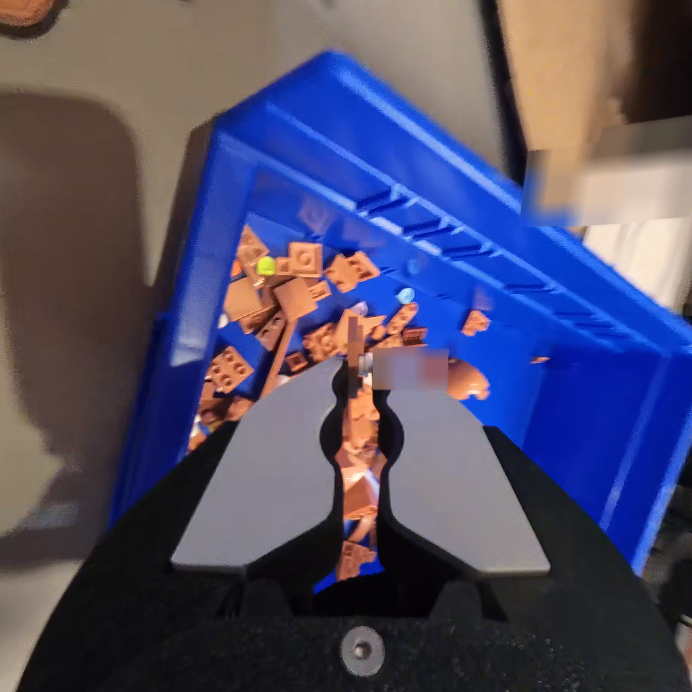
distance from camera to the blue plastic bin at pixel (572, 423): 27.7 centimeters
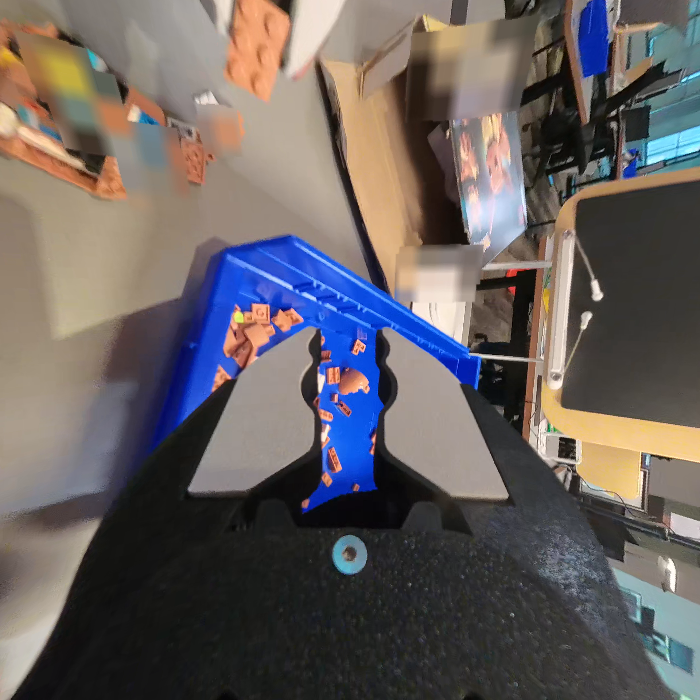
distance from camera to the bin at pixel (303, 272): 19.4 centimeters
